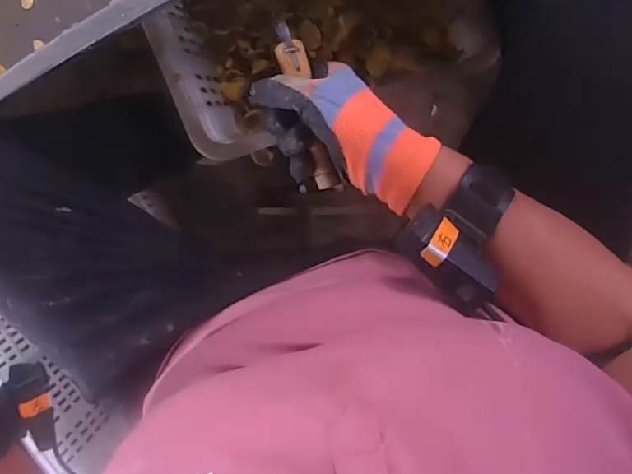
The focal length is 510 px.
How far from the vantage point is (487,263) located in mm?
314

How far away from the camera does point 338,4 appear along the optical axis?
594 millimetres

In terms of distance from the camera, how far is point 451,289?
0.309 meters

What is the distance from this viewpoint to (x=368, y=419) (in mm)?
204

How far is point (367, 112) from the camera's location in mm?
337

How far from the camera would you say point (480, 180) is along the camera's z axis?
12.53 inches

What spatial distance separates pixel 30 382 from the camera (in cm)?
32.8

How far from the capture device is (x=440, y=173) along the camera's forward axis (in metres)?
0.331
